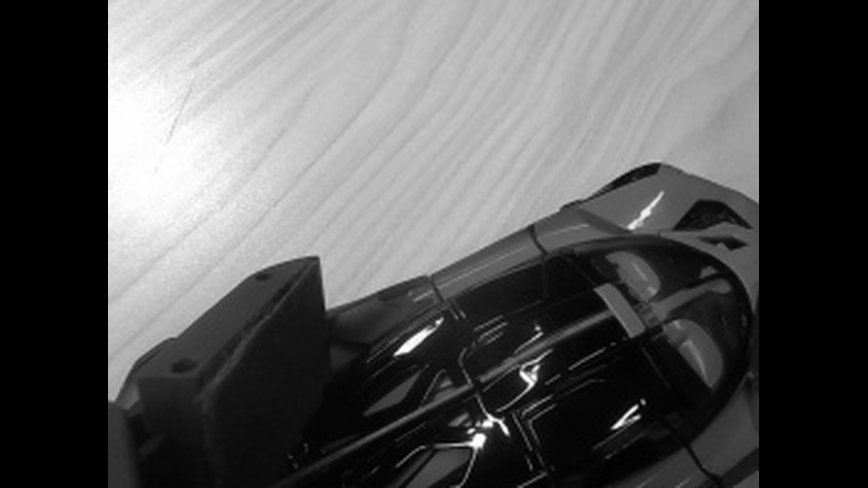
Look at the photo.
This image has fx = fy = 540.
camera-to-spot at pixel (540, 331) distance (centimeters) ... 10
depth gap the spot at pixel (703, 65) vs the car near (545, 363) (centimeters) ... 9
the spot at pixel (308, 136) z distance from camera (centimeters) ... 18
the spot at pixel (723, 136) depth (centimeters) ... 16
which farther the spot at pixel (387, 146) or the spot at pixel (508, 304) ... spot at pixel (387, 146)
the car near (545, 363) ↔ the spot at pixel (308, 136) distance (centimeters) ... 12
